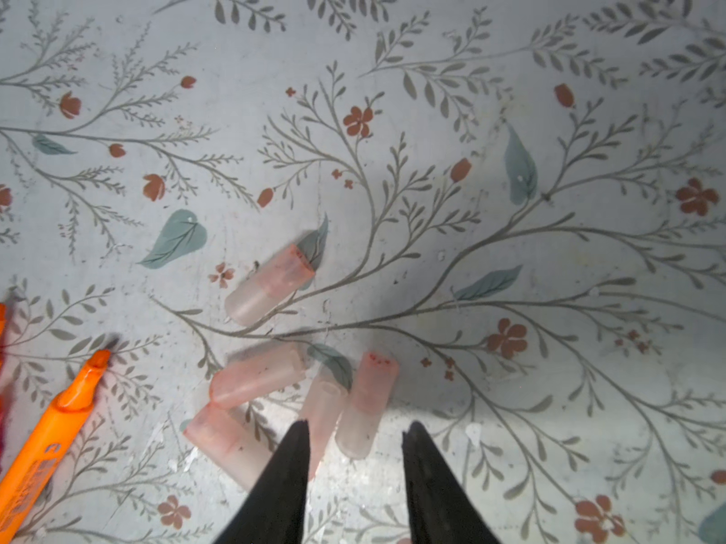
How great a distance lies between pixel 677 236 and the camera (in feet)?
0.399

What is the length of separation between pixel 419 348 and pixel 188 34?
0.543 ft

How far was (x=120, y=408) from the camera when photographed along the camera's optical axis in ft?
0.452

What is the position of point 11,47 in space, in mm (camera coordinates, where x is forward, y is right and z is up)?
(141, -167, 100)

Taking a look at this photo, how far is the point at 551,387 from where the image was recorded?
125 mm

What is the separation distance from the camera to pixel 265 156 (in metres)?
0.133

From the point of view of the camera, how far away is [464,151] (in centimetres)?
12.7

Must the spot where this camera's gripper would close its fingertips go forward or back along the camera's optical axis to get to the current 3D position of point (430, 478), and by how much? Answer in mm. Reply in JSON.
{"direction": "back", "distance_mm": 26}

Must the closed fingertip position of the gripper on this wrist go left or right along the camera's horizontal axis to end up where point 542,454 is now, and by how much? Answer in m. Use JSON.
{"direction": "right", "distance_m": 0.073}

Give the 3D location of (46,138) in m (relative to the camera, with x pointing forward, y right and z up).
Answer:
(0.140, -0.148, 0.059)

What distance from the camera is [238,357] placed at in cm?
13.4

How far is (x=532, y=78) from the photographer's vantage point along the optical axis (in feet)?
0.410

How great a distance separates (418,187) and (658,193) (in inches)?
3.74

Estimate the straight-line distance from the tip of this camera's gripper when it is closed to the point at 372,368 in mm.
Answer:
35

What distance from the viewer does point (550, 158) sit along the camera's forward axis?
125 mm

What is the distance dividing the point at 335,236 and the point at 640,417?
14.0 centimetres

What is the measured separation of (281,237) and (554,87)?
0.128 metres

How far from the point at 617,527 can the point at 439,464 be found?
110 millimetres

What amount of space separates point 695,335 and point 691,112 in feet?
0.270

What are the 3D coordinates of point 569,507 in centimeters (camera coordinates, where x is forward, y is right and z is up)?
(12.5, 8.3, -8.9)

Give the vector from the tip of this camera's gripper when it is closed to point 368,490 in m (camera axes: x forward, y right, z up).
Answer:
(0.034, 0.003, -0.037)

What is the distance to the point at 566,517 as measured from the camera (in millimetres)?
125
